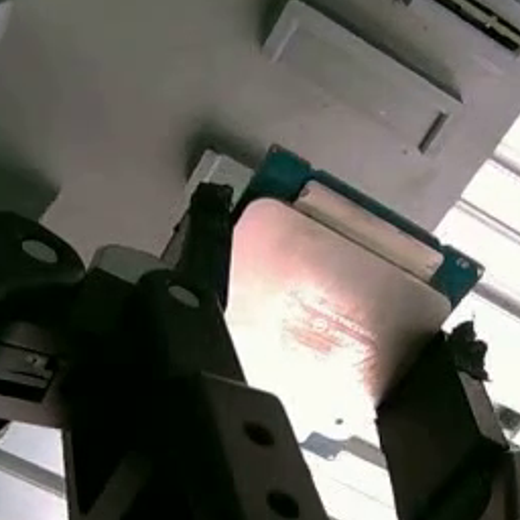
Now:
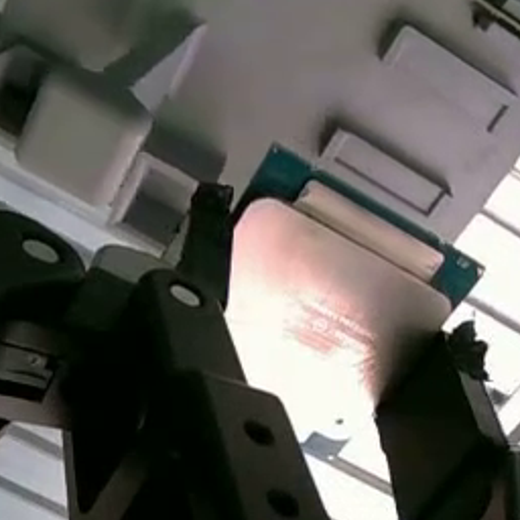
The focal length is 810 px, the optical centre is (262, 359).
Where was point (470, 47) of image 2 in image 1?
[390, 31]
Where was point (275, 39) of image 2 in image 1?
[110, 22]
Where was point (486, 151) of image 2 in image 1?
[422, 178]
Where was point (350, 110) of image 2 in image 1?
[222, 124]
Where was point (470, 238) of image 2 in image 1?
hidden
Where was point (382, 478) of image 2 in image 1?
out of view
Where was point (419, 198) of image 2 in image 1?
hidden
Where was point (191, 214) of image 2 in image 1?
on the gripper
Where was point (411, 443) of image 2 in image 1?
on the gripper
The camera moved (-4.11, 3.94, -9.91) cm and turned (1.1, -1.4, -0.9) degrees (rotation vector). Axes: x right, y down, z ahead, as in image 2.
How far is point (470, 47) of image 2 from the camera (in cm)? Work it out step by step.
Match in image 1: (390, 31)
Lens distortion: small
Without the rotation = (390, 31) rotated by (-1.1, 1.4, 0.9) degrees = (414, 50)
Shift in x = 414 − 470 = -56 px
Pixels from centre = 414 − 262 = 152 px
Depth = (focal length × move right − pixels from centre × move ahead) ÷ shift = (810 × (-4.11) − 152 × (-9.91)) ÷ (-56) = (-3329.1 − (-1506.32)) ÷ (-56) = -1822.78 ÷ (-56) = 32.5 cm
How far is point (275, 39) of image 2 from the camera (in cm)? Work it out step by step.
Match in image 1: (110, 22)
Lens distortion: small
Without the rotation = (110, 22) rotated by (-1.1, 1.4, 0.9) degrees = (137, 39)
Shift in x = 137 − 275 = -138 px
Pixels from centre = 137 − 262 = -125 px
Depth = (focal length × move right − pixels from centre × move ahead) ÷ shift = (810 × (-4.11) − (-125) × (-9.91)) ÷ (-138) = (-3329.1 − 1238.75) ÷ (-138) = -4567.85 ÷ (-138) = 33.1 cm
